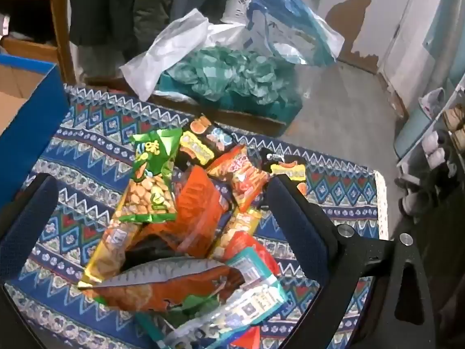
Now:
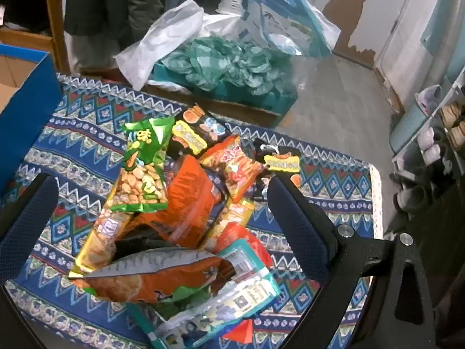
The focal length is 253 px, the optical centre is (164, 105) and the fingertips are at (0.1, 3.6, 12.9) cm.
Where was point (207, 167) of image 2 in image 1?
[215, 177]
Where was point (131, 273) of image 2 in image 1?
[141, 283]
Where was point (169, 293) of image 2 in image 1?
[179, 301]
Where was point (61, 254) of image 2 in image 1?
[70, 264]
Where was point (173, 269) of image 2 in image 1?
[183, 278]
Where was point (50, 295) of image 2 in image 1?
[59, 304]
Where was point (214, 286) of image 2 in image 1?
[223, 294]
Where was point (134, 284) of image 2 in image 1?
[144, 293]
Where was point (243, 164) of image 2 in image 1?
[250, 174]
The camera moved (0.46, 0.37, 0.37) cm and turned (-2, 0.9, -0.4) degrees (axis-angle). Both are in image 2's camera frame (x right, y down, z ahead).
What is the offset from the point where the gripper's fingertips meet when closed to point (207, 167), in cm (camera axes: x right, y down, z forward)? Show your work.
Same point in image 1: (215, 177)
Lens distortion: small
With the camera's turn undone = (215, 177) rotated by (2, -0.9, 0.4) degrees = (210, 168)
Parallax in x = 210 − 207 = 3 px, too small to triangulate
Estimated depth ≈ 37.2 cm
Right of the camera ≈ 6.6 cm
Down from the camera ≈ 9.4 cm
From the fingertips = (right, down, depth) − fingertips = (6.6, 9.4, 37.2) − (0.1, 3.6, 12.9) = (6.5, 5.8, 24.3) cm
Between the fingers? no
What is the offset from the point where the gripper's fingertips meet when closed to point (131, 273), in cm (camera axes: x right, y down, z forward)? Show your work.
Same point in image 1: (141, 283)
Lens distortion: too large to triangulate
Estimated depth ≈ 20.2 cm
Right of the camera ≈ -3.1 cm
Down from the camera ≈ 16.1 cm
From the fingertips = (right, down, depth) − fingertips = (-3.1, 16.1, 20.2) − (0.1, 3.6, 12.9) = (-3.2, 12.5, 7.3) cm
Between the fingers? no
